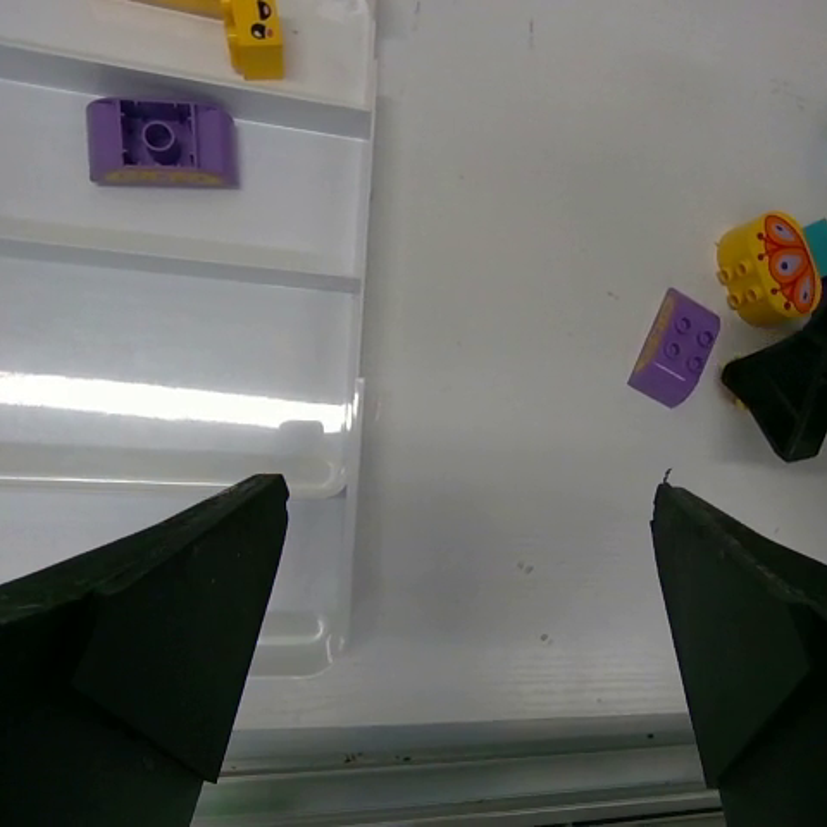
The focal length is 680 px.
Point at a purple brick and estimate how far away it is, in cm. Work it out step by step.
Pixel: (683, 336)
Endpoints: (656, 399), (696, 304)
Apparent size = √((696 − 656)² + (399 − 304)²) = 103 px
True size ≈ 5.8 cm
Depth = focal length × true size ÷ apparent size = 680 × 5.8 ÷ 103 = 38.3 cm
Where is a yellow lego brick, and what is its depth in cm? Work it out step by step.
Pixel: (771, 279)
Endpoints: (750, 223), (782, 319)
Apparent size = √((782 − 750)² + (319 − 223)²) = 101 px
True size ≈ 5.7 cm
Depth = focal length × true size ÷ apparent size = 680 × 5.7 ÷ 101 = 38.4 cm
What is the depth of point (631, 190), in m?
0.39
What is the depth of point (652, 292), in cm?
39.3
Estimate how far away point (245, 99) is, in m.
0.31
